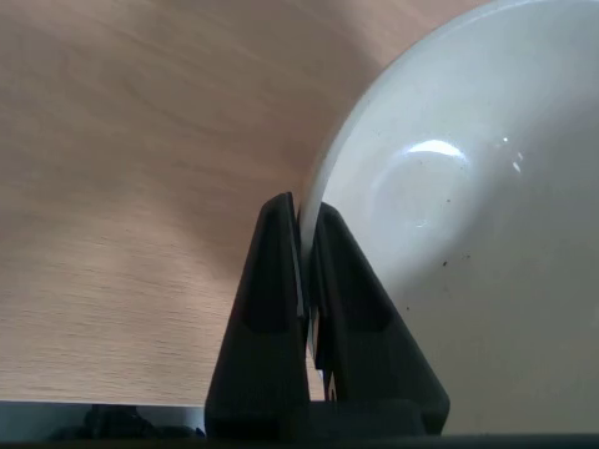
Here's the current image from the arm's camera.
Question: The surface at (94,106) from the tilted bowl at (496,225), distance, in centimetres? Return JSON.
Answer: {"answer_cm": 15.9}

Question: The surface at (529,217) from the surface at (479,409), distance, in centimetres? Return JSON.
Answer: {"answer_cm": 7.7}

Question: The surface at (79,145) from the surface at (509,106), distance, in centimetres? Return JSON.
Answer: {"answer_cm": 14.8}

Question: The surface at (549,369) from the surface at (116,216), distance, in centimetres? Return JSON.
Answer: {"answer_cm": 16.4}

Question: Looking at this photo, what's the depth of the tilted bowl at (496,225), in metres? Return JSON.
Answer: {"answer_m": 0.171}

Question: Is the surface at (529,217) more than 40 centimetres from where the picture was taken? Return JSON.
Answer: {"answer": false}

